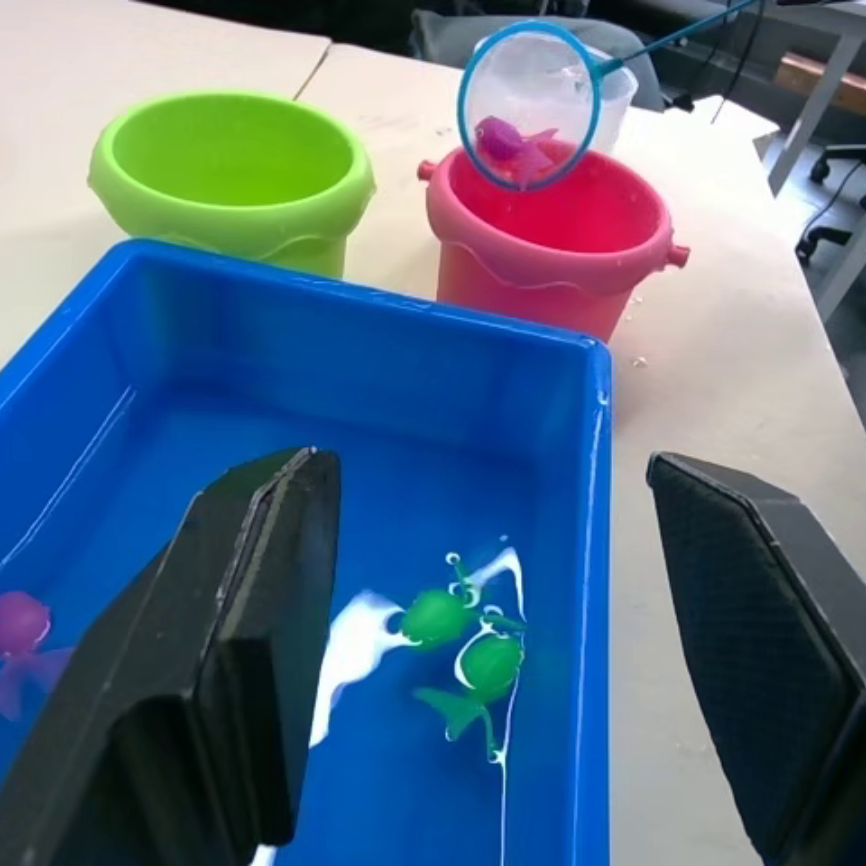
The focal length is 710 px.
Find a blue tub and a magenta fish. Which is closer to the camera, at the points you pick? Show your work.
Blue tub: pixel (183, 365), depth ≈ 28.3 cm
Magenta fish: pixel (15, 626), depth ≈ 19.8 cm
Comparison: 19.8 < 28.3
Closer to the camera: magenta fish
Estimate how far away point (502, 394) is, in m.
0.27
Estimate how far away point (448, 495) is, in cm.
27.4
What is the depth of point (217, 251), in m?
0.27
